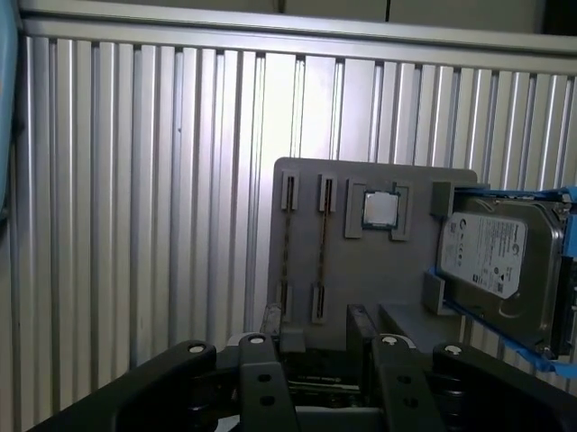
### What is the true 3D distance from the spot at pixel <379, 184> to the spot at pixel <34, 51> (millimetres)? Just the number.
357

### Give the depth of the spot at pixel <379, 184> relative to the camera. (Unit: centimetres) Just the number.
35.0

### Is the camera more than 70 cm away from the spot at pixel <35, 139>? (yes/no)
No.

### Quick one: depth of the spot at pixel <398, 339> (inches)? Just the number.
4.5

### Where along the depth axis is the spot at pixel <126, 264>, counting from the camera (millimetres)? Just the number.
363

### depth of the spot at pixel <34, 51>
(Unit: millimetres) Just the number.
339

